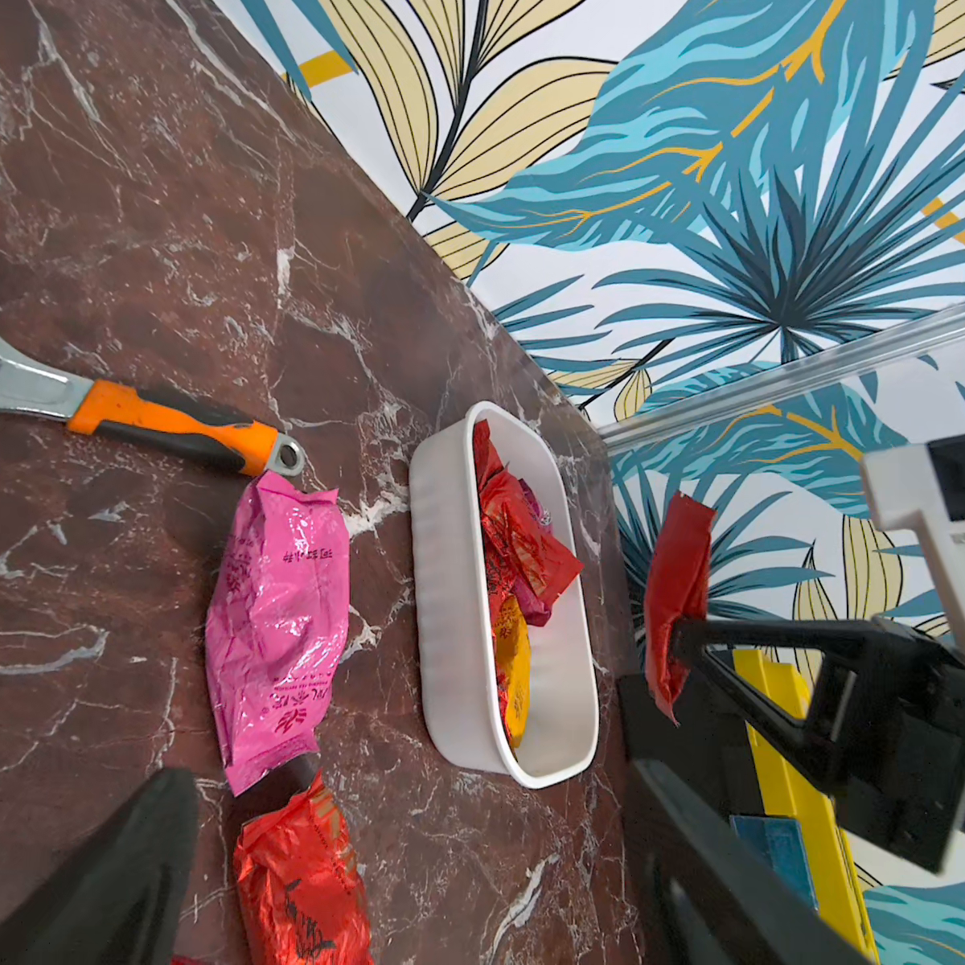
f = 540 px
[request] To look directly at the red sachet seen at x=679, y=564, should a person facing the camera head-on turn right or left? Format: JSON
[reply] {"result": "left"}
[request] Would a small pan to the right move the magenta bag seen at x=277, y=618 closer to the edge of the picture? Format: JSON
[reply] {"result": "yes"}
